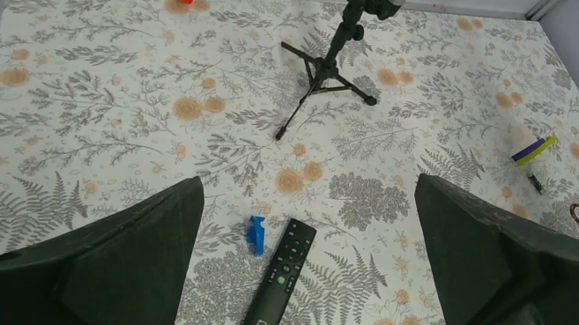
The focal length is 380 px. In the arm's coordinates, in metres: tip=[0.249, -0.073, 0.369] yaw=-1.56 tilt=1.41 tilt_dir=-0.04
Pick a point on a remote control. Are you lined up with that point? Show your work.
Remote control: pixel (279, 278)
Where the gripper would land, going straight down: (223, 297)
Error right in the image ≈ 0.064 m
Error up in the image ≈ 0.023 m
Image right, in the arm's axes = (cos(yaw), sin(yaw)) = (cos(-1.56), sin(-1.56)) = (0.011, -1.000)
Image up, in the arm's axes = (-sin(yaw), cos(yaw)) = (1.000, 0.011)
Move = error right × image right + error up × image up = 0.064 × (0.011, -1.000) + 0.023 × (1.000, 0.011) = (0.024, -0.064) m
Target = tip + move = (0.249, -0.073) + (0.024, -0.064) = (0.273, -0.137) m
Distance to move = √(0.024² + (-0.064)²) = 0.068 m
Lined up (within 0.02 m)? 0.068 ≥ 0.02, so no
